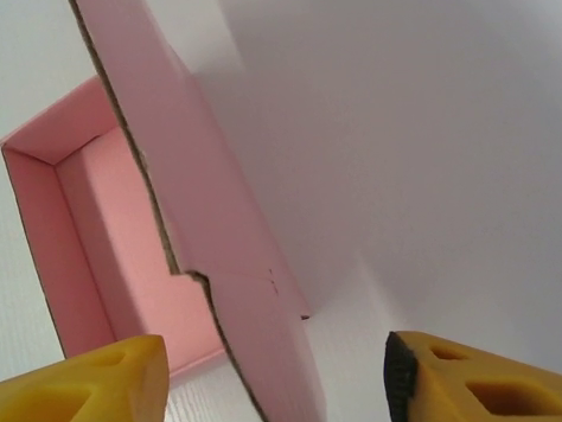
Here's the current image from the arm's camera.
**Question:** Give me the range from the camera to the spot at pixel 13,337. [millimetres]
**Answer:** Approximately 251 millimetres.

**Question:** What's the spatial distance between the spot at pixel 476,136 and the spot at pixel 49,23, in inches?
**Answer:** Approximately 10.3 inches.

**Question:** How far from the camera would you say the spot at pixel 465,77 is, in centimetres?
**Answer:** Approximately 21.7 centimetres.

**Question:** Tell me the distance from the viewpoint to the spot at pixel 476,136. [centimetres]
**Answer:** Approximately 21.2 centimetres.

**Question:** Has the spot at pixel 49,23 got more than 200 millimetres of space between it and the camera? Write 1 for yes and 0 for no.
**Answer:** 1

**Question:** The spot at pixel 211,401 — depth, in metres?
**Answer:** Approximately 0.220 metres.

